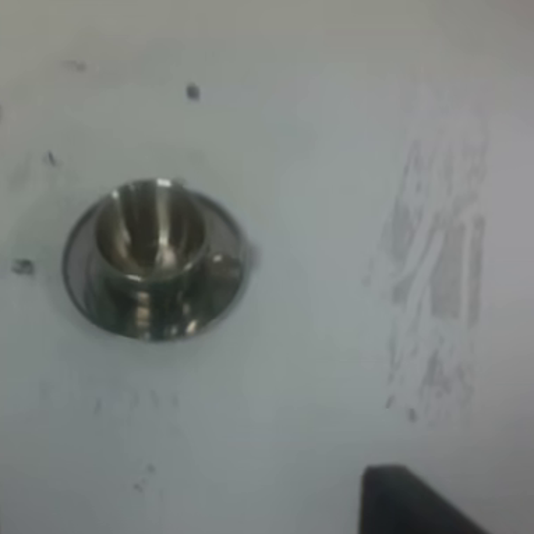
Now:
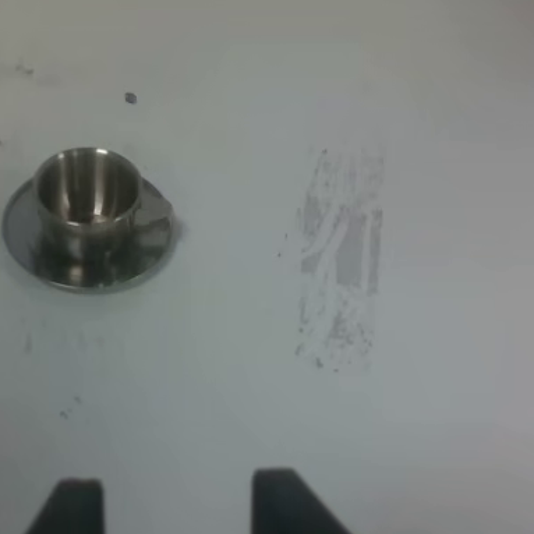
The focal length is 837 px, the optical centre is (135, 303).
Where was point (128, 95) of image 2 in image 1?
[190, 85]
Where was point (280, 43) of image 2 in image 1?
[362, 5]
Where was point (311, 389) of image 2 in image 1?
[405, 449]
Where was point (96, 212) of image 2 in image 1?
[161, 247]
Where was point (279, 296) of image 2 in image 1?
[367, 334]
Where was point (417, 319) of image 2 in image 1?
[525, 356]
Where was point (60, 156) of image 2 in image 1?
[115, 195]
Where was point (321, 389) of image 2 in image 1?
[416, 448]
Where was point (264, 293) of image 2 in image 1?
[349, 331]
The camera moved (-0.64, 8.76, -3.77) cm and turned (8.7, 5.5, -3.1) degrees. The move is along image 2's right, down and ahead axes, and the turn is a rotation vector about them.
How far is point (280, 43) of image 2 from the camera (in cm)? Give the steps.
In image 1: (362, 5)
Lens distortion: small
With the camera's turn undone = (362, 5) rotated by (-8.7, -5.5, 3.1) degrees = (282, 156)
Shift in y = 156 - 43 = 113 px
Pixels from centre = 156 - 303 = -147 px
Depth = (focal length × move down - pixels from centre × move ahead) / shift = (837 × 8.76 - (-147) × (-3.77)) / 113 = (7332.12 - 554.19) / 113 = 6777.93 / 113 = 60.0 cm
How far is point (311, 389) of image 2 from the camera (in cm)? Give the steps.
In image 1: (405, 449)
Lens distortion: small
With the camera's turn undone = (405, 449) rotated by (-8.7, -5.5, 3.1) degrees = (316, 592)
Shift in y = 592 - 389 = 203 px
Pixels from centre = 592 - 303 = 289 px
Depth = (focal length × move down - pixels from centre × move ahead) / shift = (837 × 8.76 - 289 × (-3.77)) / 203 = (7332.12 - (-1089.53)) / 203 = 8421.65 / 203 = 41.5 cm
